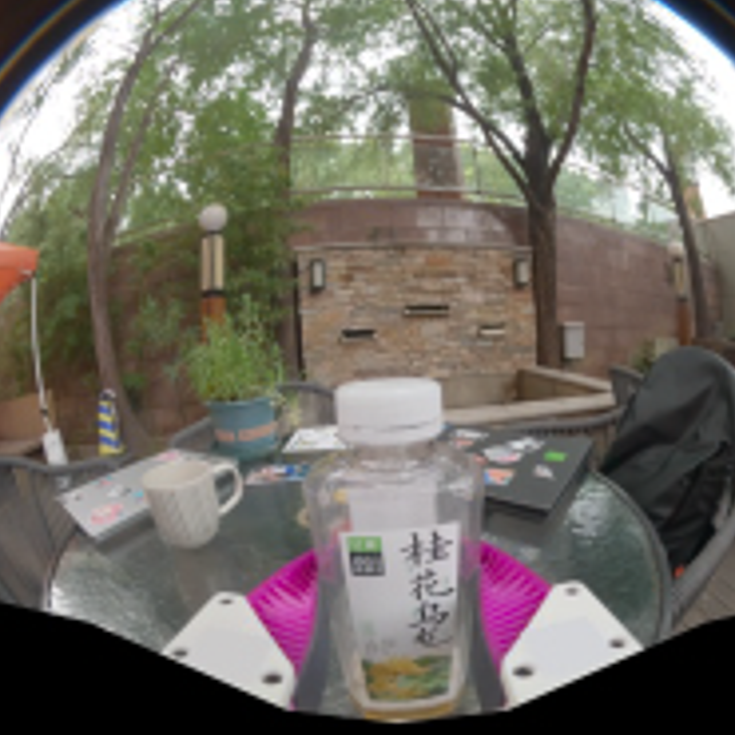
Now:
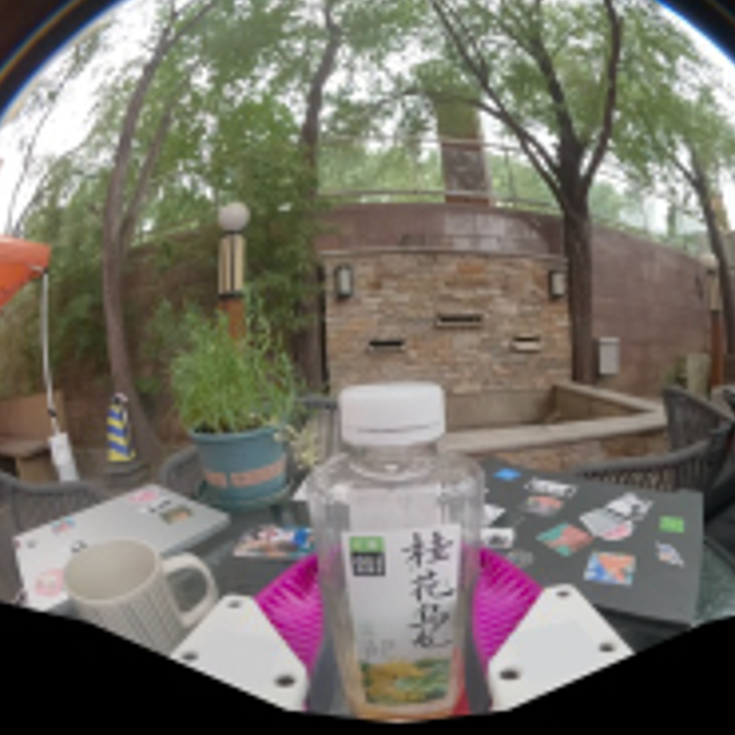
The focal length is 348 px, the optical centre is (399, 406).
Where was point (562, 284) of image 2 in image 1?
[526, 272]
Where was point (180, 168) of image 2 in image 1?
[157, 166]
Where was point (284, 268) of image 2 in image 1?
[260, 264]
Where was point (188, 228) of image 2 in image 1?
[165, 227]
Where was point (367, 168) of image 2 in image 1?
[340, 160]
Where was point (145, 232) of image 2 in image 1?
[124, 231]
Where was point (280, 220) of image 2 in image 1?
[256, 219]
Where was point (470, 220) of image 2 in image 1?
[439, 213]
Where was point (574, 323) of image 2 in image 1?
[538, 310]
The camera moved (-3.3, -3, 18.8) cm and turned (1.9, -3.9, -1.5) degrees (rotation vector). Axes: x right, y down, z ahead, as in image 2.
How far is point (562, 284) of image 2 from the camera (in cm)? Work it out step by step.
Same point in image 1: (526, 272)
Lens distortion: too large to triangulate
Estimated depth ≈ 322.1 cm
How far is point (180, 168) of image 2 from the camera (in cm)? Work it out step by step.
Same point in image 1: (157, 166)
Lens distortion: too large to triangulate
Estimated depth ≈ 216.8 cm
